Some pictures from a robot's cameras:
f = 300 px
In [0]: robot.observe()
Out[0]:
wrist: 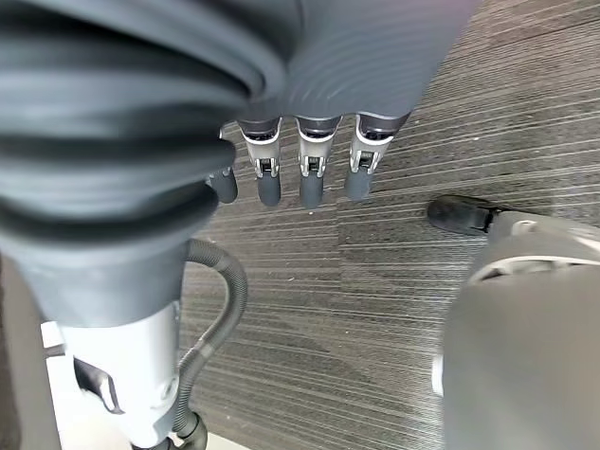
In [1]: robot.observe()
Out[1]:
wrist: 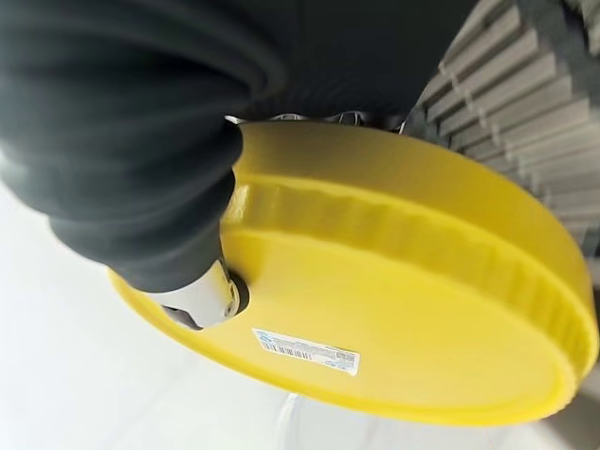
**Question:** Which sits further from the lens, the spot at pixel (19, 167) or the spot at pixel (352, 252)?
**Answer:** the spot at pixel (352, 252)

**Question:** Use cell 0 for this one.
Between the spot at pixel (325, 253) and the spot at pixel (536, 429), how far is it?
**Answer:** 24.2 in

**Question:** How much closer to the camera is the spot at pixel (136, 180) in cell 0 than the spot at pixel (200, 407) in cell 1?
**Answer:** 18.0 in

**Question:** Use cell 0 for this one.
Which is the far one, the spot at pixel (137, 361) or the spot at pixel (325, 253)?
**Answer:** the spot at pixel (325, 253)

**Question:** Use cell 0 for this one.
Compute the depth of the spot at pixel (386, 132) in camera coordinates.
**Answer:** 5.5 in

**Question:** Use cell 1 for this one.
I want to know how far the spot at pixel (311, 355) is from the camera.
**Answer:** 7.0 in

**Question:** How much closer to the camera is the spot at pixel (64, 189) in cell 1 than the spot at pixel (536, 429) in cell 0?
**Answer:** 3.0 in

